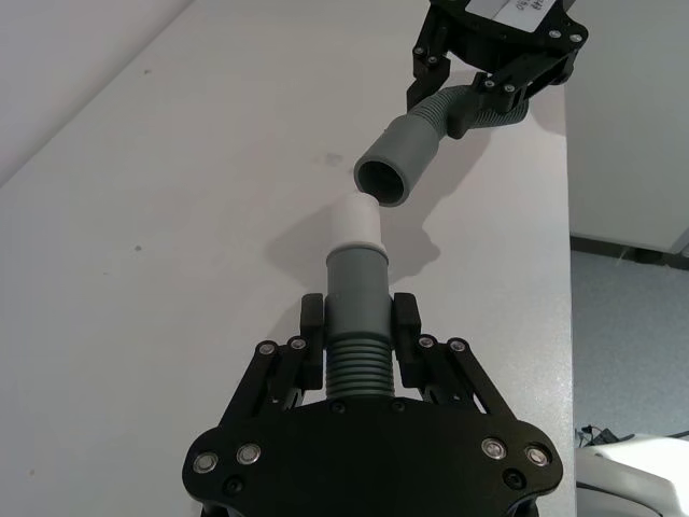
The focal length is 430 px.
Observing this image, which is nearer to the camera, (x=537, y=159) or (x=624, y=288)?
(x=537, y=159)

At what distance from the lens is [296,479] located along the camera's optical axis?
0.278 feet

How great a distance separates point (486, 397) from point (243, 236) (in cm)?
25.6

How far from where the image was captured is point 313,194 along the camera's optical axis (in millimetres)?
381

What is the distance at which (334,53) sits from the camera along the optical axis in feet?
1.901

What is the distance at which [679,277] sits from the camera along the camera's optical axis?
1269 millimetres

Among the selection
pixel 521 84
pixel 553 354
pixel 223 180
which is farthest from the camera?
pixel 223 180

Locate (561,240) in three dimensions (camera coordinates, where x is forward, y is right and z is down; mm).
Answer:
(352, 182, -16)

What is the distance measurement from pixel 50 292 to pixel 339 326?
0.795 ft

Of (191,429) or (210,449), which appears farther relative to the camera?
(191,429)

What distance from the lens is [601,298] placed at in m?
1.186

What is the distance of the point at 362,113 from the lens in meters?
0.478

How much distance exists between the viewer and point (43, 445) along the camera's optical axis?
0.222m

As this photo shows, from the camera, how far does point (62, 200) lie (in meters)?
0.345

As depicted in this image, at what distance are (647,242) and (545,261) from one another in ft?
3.356

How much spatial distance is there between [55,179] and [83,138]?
6.3cm

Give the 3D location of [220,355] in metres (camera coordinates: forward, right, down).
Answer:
(0.268, -0.078, 0.061)

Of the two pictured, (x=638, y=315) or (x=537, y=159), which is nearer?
(x=537, y=159)

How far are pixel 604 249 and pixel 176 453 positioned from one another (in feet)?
4.630

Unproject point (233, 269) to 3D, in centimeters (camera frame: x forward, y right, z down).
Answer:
(31.5, -8.2, 0.7)

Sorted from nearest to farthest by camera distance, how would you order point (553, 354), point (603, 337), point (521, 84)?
point (521, 84) → point (553, 354) → point (603, 337)

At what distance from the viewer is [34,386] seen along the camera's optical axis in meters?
0.242

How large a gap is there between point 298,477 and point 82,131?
44.3 cm
